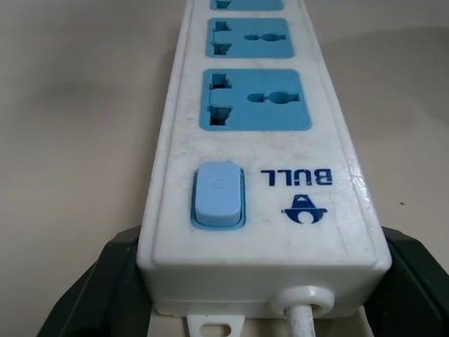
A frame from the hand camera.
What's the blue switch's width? About 0.012 m.
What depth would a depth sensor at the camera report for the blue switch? About 0.080 m.
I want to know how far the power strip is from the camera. About 0.078 m.
